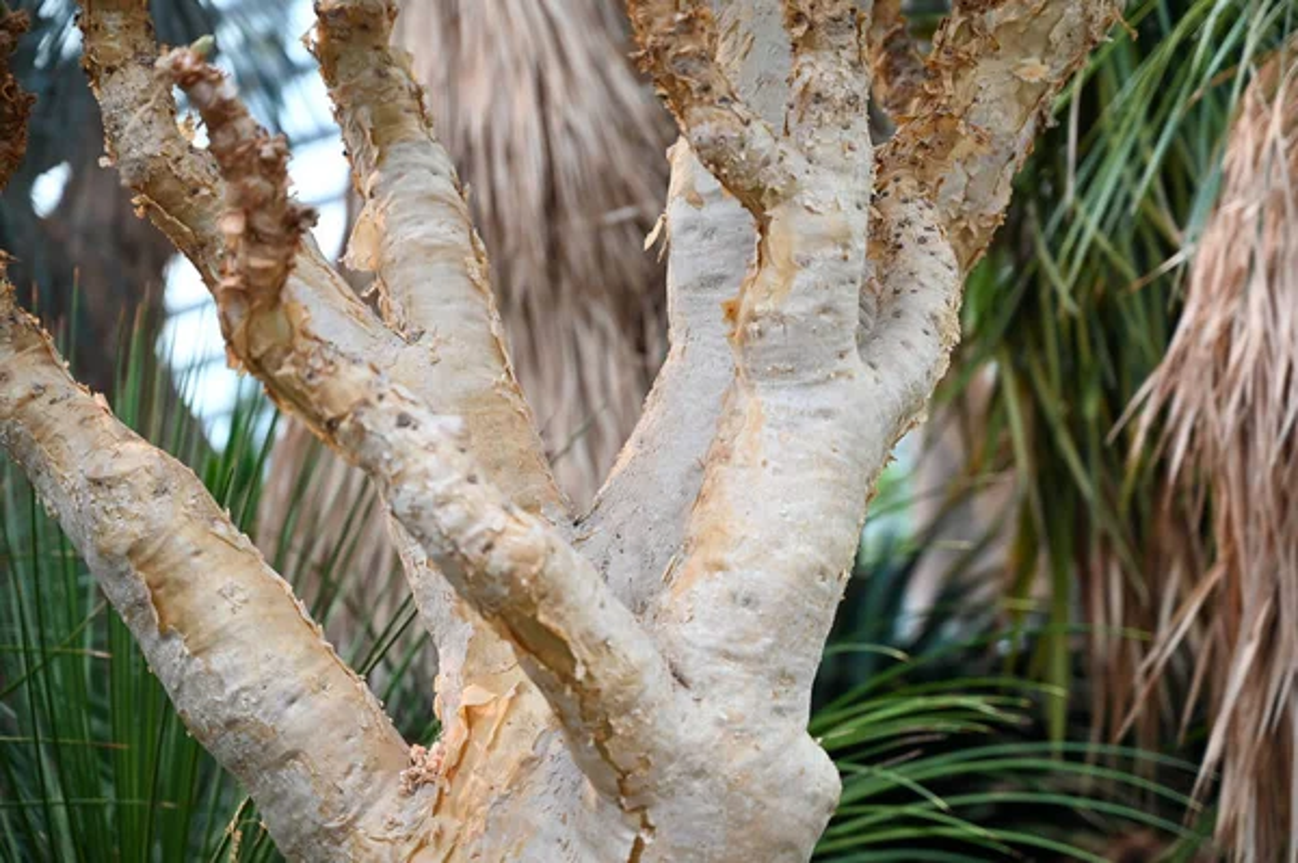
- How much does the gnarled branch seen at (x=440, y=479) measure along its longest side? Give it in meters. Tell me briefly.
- Somewhere around 0.54 m.
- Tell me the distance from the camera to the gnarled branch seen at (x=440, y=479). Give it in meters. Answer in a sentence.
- The gnarled branch seen at (x=440, y=479) sits about 1.41 m away.
